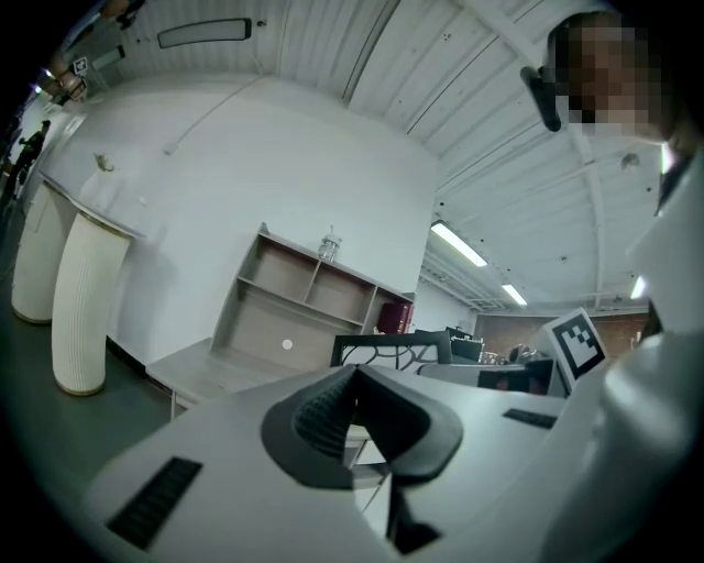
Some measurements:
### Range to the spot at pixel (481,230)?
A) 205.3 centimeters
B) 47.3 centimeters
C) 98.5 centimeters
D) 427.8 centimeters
A

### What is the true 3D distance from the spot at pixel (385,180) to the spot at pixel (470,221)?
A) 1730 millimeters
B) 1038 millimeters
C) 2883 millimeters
A

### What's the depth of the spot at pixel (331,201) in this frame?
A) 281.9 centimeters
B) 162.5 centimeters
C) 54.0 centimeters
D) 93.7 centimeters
D

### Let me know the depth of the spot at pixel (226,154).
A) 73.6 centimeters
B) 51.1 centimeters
A

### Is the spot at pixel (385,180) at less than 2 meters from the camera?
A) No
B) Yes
B

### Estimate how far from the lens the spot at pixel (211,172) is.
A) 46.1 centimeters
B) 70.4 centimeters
B

